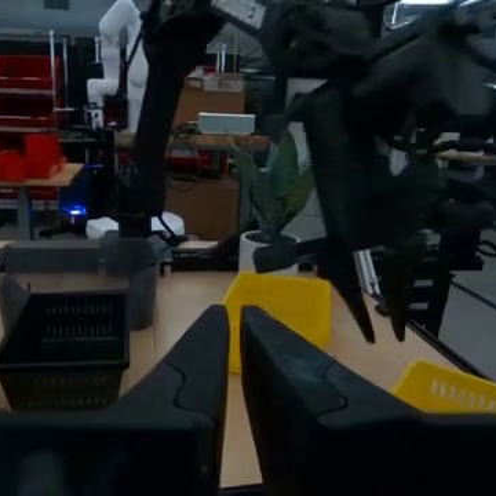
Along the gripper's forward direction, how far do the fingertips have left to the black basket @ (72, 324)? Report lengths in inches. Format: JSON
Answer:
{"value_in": 13.8}
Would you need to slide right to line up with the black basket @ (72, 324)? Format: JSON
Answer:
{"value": false}
